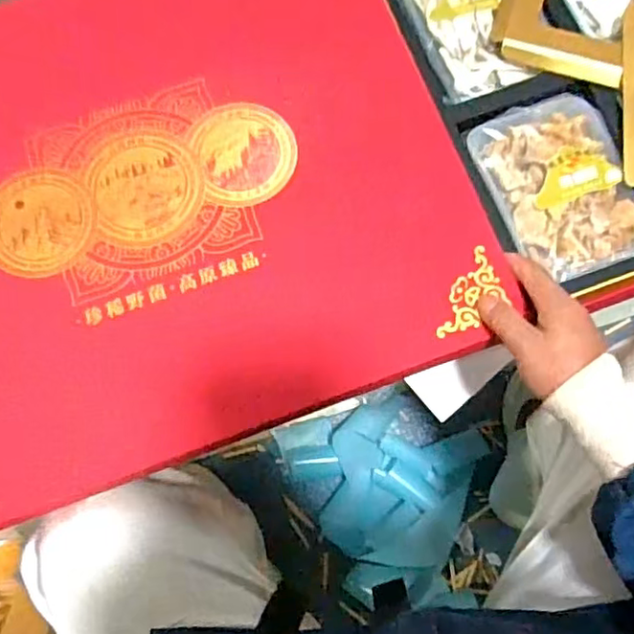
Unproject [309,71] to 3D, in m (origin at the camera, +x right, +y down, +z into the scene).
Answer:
(-0.002, -0.205, 0.576)

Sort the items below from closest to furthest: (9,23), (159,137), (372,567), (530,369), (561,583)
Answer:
(530,369) < (561,583) < (159,137) < (9,23) < (372,567)

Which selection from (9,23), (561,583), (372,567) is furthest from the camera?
(372,567)

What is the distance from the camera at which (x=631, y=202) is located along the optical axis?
1.842 ft

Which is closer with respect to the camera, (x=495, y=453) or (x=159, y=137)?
(x=159, y=137)

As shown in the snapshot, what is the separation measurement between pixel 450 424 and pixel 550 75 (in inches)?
19.14

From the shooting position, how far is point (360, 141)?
525mm

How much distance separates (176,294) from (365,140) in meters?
0.192

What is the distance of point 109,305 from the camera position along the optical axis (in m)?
0.493

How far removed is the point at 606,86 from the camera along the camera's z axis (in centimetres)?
59.6

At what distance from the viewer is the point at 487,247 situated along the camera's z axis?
482 millimetres

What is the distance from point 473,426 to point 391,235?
1.665 feet

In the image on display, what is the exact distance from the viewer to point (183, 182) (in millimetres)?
520

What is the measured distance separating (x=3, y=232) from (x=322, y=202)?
0.801 feet

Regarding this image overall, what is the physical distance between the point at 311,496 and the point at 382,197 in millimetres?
544

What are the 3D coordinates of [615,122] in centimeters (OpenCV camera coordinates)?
(27.6, -17.4, 58.4)

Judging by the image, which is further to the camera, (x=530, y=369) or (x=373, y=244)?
(x=373, y=244)

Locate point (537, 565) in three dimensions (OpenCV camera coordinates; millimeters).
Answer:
(191, 215, 510)

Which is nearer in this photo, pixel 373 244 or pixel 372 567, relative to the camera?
pixel 373 244

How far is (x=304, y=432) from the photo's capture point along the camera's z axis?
93.0 cm

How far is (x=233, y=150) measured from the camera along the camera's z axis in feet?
1.722

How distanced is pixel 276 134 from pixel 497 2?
10.70 inches

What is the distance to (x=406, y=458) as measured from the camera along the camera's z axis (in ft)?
2.947
